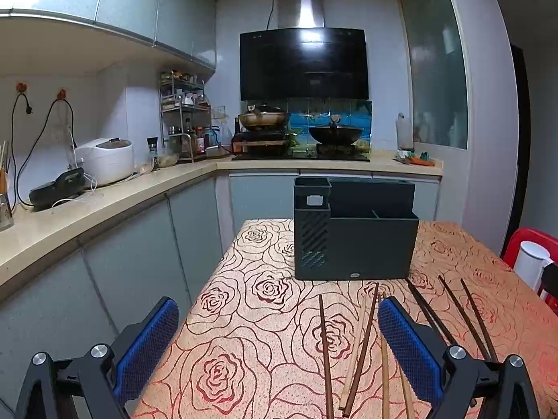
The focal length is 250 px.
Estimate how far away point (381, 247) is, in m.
0.38
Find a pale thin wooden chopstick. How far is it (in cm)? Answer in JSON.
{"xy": [362, 313], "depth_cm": 32.8}
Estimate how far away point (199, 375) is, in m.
0.24
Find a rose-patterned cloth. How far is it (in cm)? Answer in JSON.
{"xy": [233, 402], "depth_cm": 20.8}
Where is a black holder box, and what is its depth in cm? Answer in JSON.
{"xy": [355, 230], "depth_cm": 37.4}
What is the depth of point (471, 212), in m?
0.83
